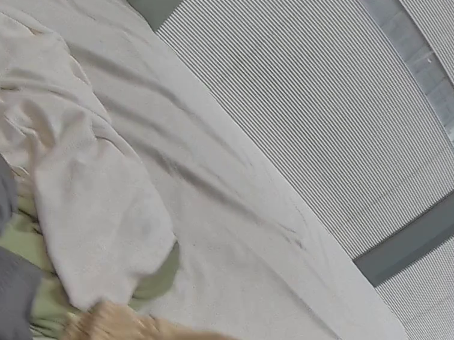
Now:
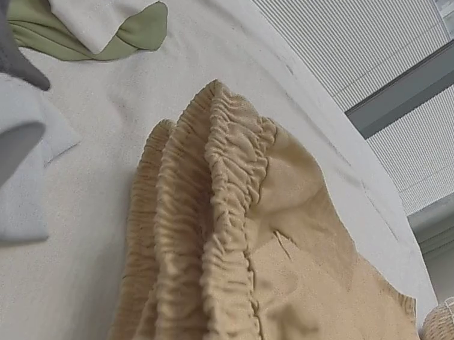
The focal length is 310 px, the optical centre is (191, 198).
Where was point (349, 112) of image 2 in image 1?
[363, 257]
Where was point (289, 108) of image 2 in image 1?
[295, 304]
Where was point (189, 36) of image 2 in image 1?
[199, 258]
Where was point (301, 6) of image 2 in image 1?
[319, 158]
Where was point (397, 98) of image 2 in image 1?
[413, 240]
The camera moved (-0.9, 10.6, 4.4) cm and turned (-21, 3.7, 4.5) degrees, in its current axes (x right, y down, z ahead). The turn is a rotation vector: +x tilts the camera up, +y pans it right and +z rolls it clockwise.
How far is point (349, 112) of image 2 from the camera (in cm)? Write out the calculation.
Match in image 1: (363, 257)
Lens distortion: too large to triangulate
Depth by eye ≈ 128.4 cm
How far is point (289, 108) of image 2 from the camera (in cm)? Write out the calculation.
Match in image 1: (295, 304)
Lens distortion: too large to triangulate
Depth by eye ≈ 41.3 cm
